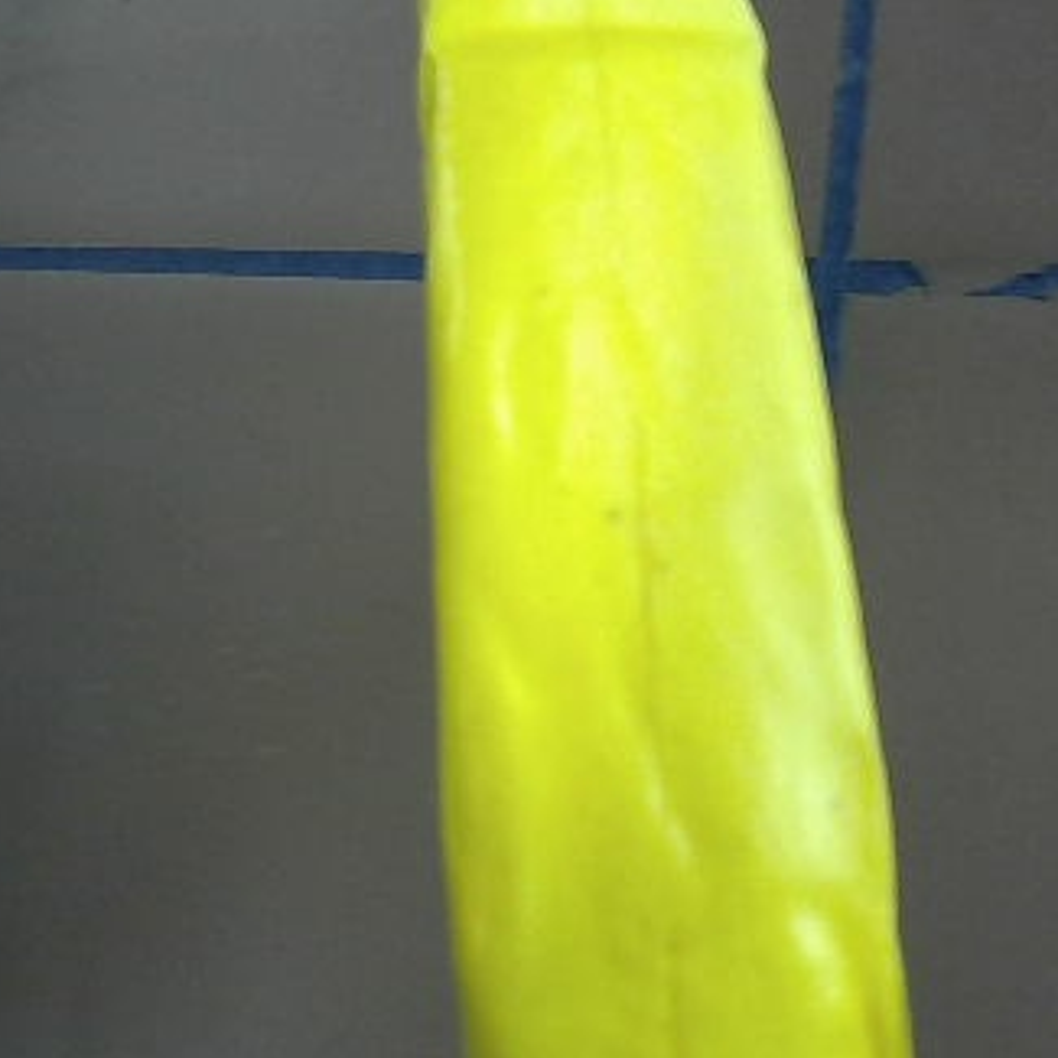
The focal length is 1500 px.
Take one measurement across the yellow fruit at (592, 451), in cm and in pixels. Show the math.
True size ≈ 3.7 cm
Edges: (435, 465), (831, 432)
Apparent size = √((831 − 435)² + (465 − 432)²) = 397 px
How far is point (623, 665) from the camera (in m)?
0.13
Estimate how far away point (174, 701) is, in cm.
54.3
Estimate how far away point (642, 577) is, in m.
0.13
